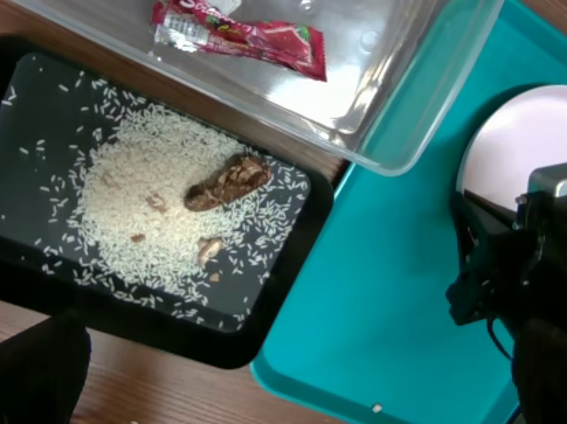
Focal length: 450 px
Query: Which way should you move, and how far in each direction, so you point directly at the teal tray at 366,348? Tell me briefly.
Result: 2.5in right and 10.6in down in the end effector's frame.
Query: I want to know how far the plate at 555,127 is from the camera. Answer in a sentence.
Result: The plate at 555,127 sits about 16.3in away.
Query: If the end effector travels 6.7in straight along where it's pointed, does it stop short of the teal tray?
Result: Yes.
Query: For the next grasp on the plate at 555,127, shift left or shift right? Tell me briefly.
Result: My answer: right.
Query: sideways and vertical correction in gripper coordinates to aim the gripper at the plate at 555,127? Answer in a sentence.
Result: To line the gripper up with the plate at 555,127 in its own frame, it should move 9.3in right and 2.6in down.
